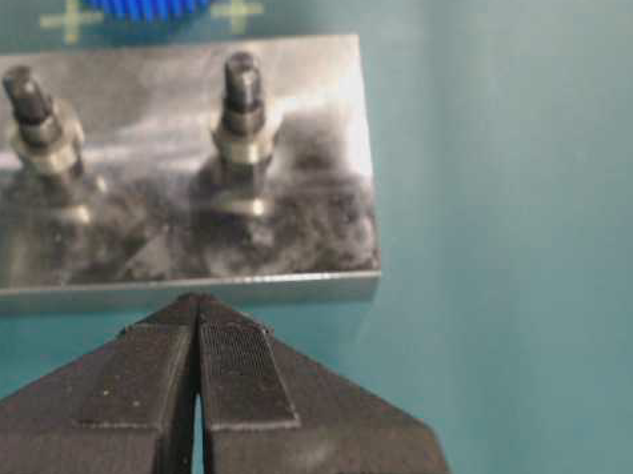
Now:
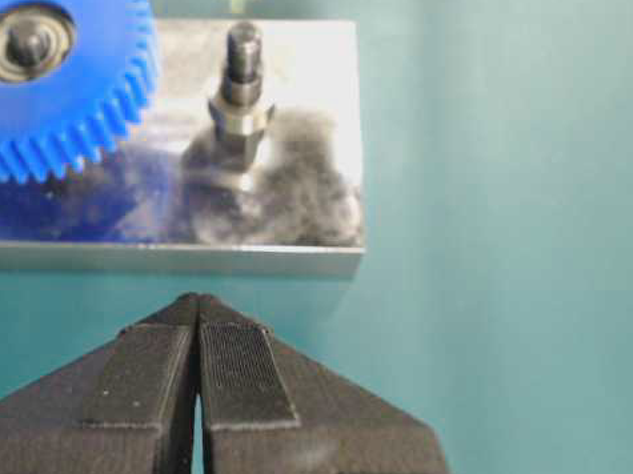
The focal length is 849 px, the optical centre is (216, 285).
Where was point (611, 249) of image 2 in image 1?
out of view
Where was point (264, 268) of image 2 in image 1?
[280, 296]
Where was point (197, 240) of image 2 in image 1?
[210, 273]
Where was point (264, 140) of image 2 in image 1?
[272, 165]
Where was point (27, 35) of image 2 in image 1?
[22, 82]
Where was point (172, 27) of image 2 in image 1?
[172, 54]
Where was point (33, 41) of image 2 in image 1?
[29, 88]
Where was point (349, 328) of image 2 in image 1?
[372, 351]
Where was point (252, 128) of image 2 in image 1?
[258, 155]
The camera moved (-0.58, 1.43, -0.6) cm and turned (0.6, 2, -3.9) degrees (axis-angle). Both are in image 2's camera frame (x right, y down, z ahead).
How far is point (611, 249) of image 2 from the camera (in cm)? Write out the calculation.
In image 1: out of view, so can't triangulate
Depth ≈ 32.2 cm
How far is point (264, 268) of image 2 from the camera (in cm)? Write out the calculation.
In image 1: (280, 296)
Lens distortion: small
Corrected for the turn = (280, 296) rotated by (-0.6, -2, 3.9) degrees = (249, 308)
Shift in y = 308 − 268 = 40 px
Pixels from centre = 308 − 285 = 23 px
Depth = (focal length × move down − pixels from centre × move ahead) ÷ shift = (849 × 1.43 − 23 × (-0.6)) ÷ 40 = (1214.07 − (-13.8)) ÷ 40 = 1227.87 ÷ 40 = 30.7 cm
